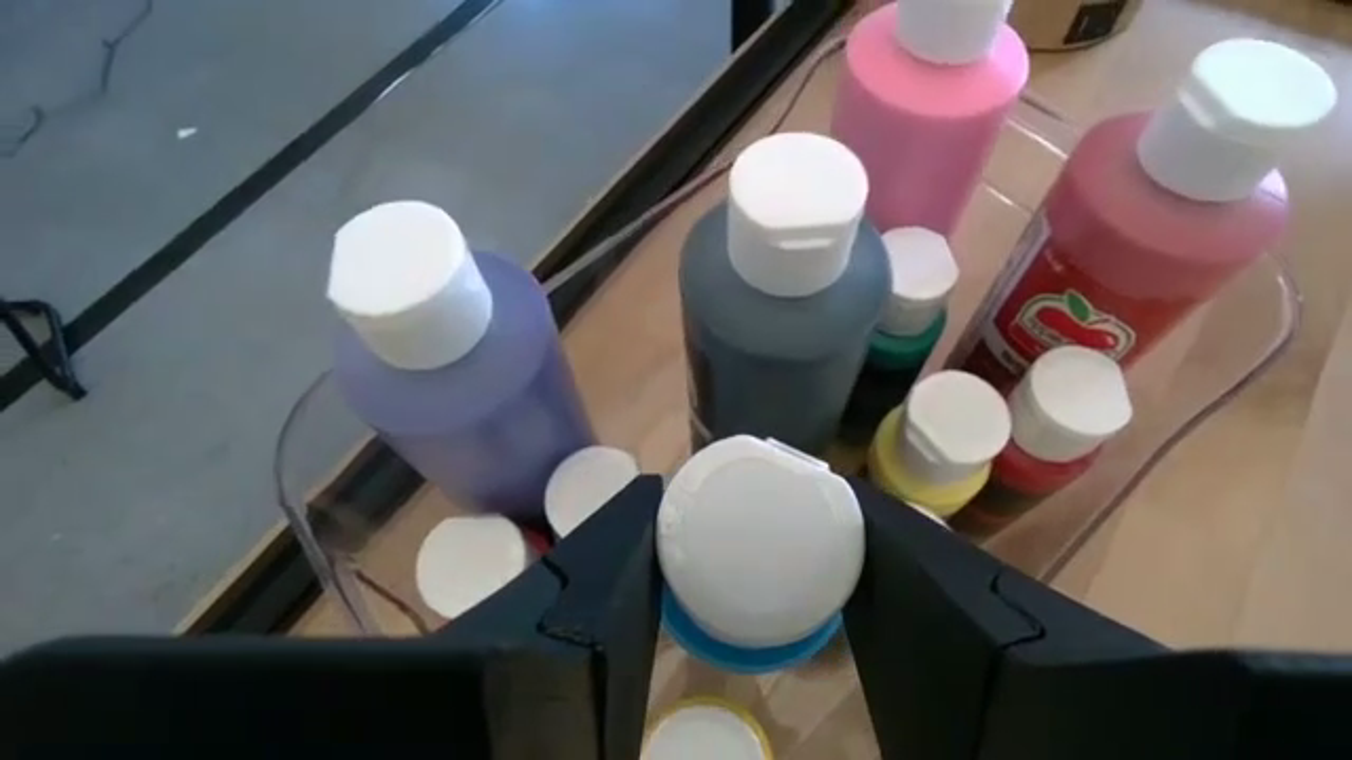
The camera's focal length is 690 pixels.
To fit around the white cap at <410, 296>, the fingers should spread 1 inch.
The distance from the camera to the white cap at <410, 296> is 5 inches.
